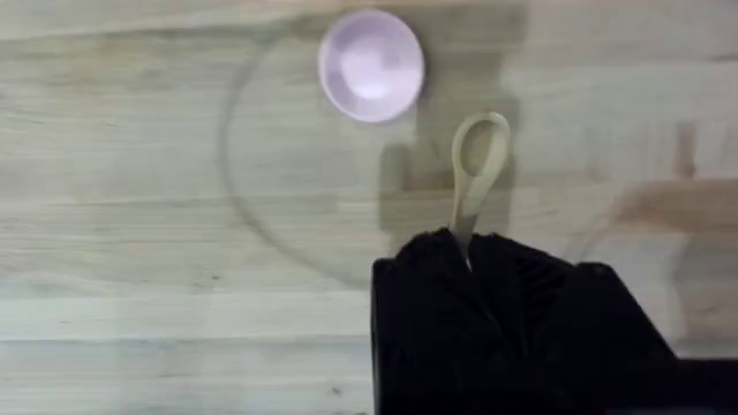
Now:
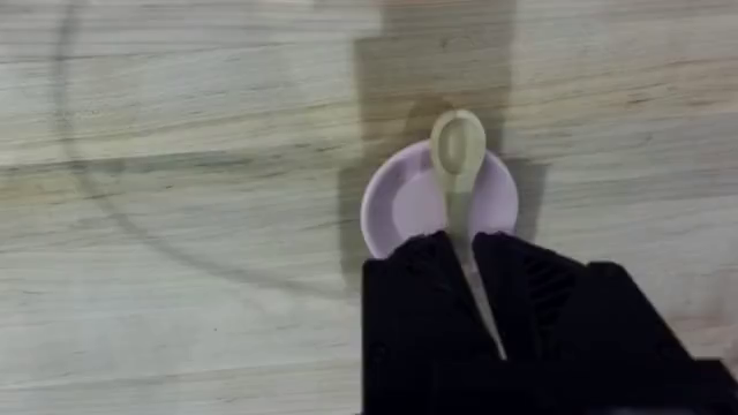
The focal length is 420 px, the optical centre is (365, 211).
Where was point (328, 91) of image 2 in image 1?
out of view
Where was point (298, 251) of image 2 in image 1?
[284, 102]
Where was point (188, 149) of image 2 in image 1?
[219, 25]
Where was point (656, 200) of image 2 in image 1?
[530, 71]
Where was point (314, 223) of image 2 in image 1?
[294, 80]
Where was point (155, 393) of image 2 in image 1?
[183, 213]
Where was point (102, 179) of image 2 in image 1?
[167, 44]
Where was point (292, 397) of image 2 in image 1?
[277, 225]
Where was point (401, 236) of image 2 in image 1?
[351, 89]
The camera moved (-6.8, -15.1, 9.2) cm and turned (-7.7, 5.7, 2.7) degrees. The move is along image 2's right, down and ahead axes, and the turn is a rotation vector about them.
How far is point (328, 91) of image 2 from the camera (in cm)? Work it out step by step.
Match in image 1: out of view, so can't triangulate
Depth by eye ≈ 19.4 cm
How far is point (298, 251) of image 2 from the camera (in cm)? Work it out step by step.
Match in image 1: (284, 102)
Lens distortion: small
With the camera's turn undone = (284, 102) rotated by (7.7, -5.7, -2.7) degrees = (228, 41)
Shift in y = 41 - 251 = -210 px
Pixels from centre = 41 - 211 = -170 px
Depth = (focal length × move down - pixels from centre × move ahead) / shift = (420 × (-15.1) - (-170) × 9.2) / (-210) = (-6342 - (-1564)) / (-210) = -4778 / (-210) = 22.8 cm
